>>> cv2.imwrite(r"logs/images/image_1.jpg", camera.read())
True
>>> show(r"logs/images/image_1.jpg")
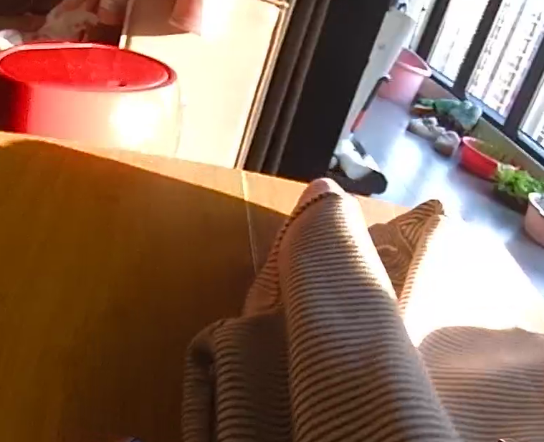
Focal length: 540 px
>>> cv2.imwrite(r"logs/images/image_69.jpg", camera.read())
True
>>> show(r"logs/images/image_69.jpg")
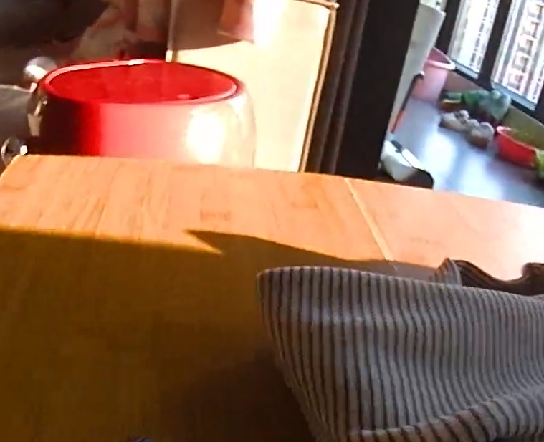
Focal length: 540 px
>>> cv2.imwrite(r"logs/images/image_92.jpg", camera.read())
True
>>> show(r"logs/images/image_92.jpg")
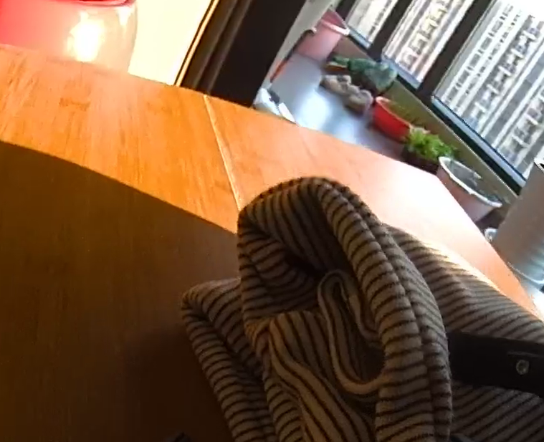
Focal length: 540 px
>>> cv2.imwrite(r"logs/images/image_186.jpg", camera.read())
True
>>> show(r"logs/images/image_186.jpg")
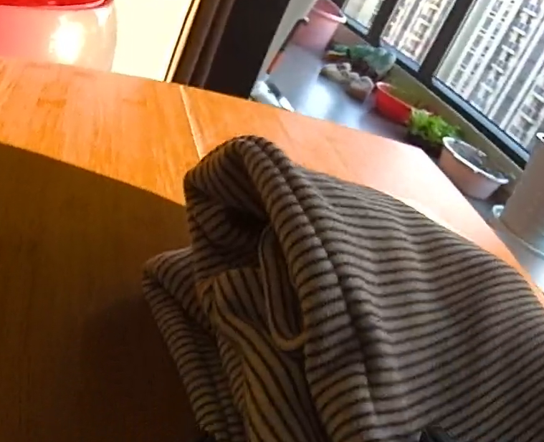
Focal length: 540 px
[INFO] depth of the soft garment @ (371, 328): 0.135 meters.
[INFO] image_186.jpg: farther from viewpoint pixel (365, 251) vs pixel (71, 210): Pixel (71, 210).
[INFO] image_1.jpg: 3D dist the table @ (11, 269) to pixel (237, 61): 0.613 meters.
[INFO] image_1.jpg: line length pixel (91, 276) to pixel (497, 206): 2.307 meters.
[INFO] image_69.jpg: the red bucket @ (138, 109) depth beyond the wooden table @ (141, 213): 0.114 meters.
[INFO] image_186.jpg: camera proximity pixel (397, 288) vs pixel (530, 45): Pixel (397, 288).
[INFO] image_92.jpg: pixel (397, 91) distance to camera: 3.095 meters.
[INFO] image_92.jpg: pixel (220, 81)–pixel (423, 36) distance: 2.247 meters.
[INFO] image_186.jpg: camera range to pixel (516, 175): 2.250 meters.
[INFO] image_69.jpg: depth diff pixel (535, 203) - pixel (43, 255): 1.800 meters.
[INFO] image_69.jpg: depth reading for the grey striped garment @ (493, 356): 0.173 meters.
